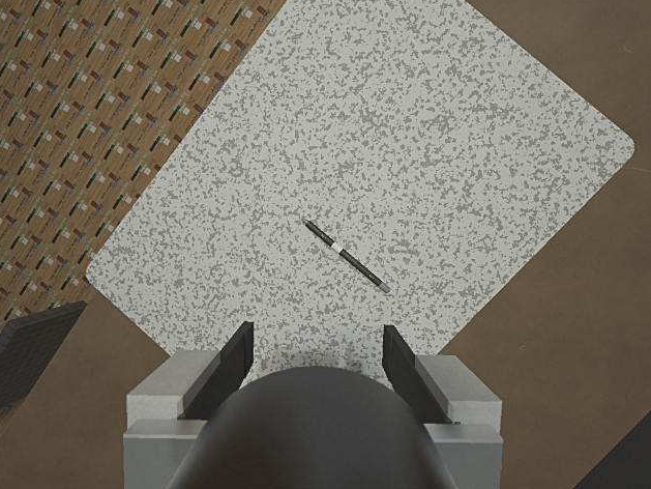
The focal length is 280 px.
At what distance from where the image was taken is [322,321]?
0.999ft

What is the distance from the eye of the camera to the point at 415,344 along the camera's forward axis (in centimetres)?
29.6

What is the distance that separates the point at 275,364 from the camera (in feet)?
1.03

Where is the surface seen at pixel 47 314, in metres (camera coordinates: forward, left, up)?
(1.101, 1.099, -0.276)

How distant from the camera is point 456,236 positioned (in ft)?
0.93

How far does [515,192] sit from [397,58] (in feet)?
0.59

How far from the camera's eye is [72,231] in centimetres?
124.9

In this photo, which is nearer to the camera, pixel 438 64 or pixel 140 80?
pixel 438 64

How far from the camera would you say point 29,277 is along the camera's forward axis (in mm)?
1287

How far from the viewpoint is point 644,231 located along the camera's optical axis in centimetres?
26.7

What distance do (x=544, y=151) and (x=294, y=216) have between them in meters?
0.26

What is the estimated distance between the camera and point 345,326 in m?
0.30

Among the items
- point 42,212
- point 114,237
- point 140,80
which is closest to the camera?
point 114,237

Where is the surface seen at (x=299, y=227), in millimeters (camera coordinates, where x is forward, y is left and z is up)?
(300, 28, 18)

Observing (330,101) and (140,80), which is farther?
(140,80)

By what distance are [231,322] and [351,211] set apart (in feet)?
0.60

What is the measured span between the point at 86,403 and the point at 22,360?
1228 mm
